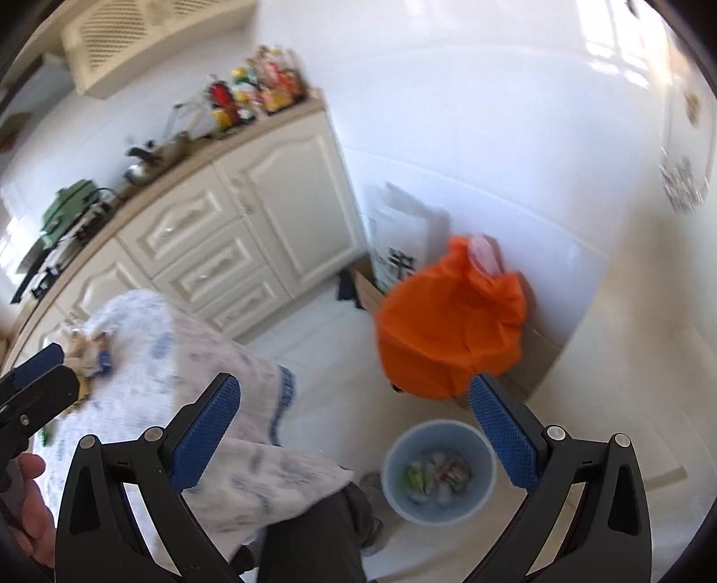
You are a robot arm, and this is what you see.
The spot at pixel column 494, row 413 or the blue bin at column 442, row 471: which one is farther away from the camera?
The blue bin at column 442, row 471.
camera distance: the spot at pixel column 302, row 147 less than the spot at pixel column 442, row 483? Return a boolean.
False
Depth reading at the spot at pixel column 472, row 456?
55 cm.
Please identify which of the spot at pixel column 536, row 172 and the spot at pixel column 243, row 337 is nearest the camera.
The spot at pixel column 536, row 172.
